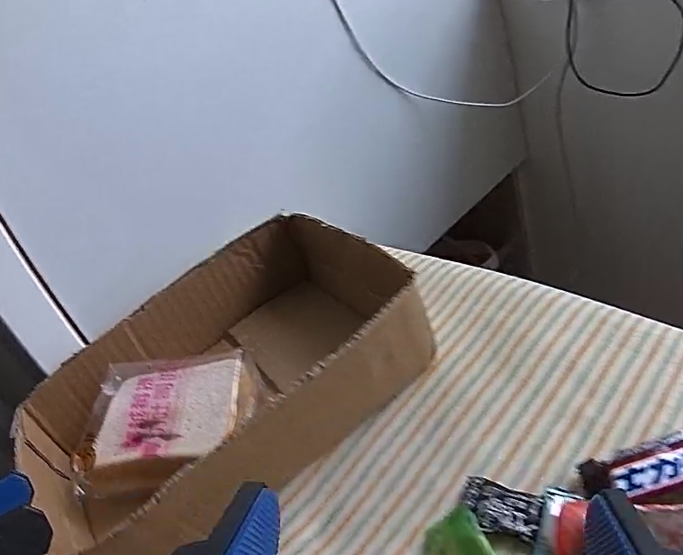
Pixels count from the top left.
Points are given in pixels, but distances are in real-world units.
[request] Quick check: how far is pixel 663,59 from pixel 341,9?
[reply] Approximately 35.9 centimeters.
[request] Does pixel 518,327 appear closer to the camera than pixel 239,204 in this picture?
[reply] Yes.
[request] Please tell me whether pixel 196,71 or pixel 0,220 is farther from the camera.
[reply] Pixel 196,71.
[request] How far does the camera sit from pixel 396,237?
[reply] Approximately 62.4 centimeters.
[request] Pixel 341,9 — depth?
[reply] Approximately 49.3 centimeters.
